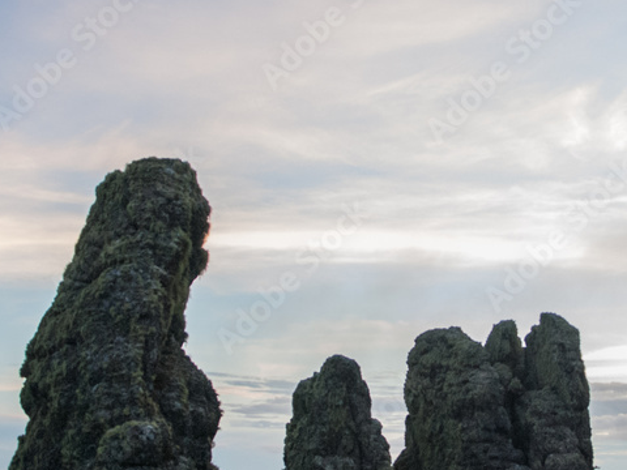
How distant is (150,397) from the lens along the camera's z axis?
1912 cm

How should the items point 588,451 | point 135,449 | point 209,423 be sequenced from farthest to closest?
point 588,451, point 209,423, point 135,449

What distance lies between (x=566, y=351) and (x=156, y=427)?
1279 inches

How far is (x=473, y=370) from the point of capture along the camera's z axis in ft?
146

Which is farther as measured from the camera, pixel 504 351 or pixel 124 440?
pixel 504 351

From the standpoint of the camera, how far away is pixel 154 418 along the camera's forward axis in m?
18.5

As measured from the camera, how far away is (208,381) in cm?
2182

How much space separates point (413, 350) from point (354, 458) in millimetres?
8125

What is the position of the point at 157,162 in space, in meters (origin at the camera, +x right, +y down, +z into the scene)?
(-4.27, -1.97, 22.99)

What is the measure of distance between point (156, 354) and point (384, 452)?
2802 cm

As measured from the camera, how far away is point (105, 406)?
18.6 metres

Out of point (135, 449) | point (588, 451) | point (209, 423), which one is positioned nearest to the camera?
point (135, 449)

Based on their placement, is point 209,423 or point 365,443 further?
point 365,443

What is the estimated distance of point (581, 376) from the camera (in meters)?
44.3

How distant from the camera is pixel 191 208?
2231 centimetres

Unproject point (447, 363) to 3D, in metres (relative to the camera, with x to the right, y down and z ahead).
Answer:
(7.87, 7.61, 45.69)

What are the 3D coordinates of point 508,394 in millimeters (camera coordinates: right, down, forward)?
(11451, 9441, 45128)

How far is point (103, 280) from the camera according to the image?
2025 centimetres

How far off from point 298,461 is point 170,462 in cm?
2697

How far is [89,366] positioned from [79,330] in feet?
3.54

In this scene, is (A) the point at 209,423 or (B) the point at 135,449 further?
(A) the point at 209,423

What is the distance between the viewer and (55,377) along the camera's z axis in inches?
778

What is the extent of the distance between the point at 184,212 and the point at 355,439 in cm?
2545
